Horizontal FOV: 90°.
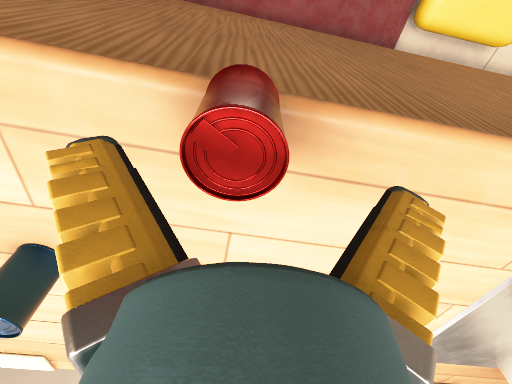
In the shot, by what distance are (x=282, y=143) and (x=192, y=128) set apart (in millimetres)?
49

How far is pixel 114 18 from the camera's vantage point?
0.433 meters

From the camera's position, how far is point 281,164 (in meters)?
0.150

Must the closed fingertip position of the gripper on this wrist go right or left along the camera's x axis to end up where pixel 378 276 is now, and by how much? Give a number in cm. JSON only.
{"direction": "right", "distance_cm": 3.4}

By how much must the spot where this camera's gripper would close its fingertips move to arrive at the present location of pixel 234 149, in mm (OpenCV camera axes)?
(-11, -23, 24)

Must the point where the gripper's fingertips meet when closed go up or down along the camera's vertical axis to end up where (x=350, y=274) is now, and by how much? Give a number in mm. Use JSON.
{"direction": "down", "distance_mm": 24}

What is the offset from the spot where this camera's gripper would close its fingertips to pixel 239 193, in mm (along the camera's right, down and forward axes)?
(-10, 2, 46)

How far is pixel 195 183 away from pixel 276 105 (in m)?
0.072

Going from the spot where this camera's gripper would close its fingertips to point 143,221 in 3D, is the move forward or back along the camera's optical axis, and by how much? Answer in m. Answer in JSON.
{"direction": "back", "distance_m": 0.047}

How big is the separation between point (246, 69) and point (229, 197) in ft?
0.314

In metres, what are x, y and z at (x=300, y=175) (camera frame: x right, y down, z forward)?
(0.045, -0.017, 0.259)

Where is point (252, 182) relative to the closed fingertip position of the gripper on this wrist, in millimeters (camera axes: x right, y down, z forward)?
(-2, -5, 40)

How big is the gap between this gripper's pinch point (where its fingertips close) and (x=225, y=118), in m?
0.042

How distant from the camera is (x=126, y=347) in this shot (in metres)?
0.040

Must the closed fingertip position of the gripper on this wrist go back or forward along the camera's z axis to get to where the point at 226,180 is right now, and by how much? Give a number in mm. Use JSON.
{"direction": "forward", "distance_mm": 39}

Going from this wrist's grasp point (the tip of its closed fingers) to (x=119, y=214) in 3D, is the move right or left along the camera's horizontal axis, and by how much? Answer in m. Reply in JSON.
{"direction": "left", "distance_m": 0.037}

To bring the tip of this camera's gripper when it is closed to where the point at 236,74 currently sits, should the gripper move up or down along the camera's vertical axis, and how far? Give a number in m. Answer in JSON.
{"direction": "up", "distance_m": 0.079}

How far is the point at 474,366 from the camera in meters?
0.586

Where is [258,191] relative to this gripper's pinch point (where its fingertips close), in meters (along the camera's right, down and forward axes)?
(0.002, 0.001, 0.044)

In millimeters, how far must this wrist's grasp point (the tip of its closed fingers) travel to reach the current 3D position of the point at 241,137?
36
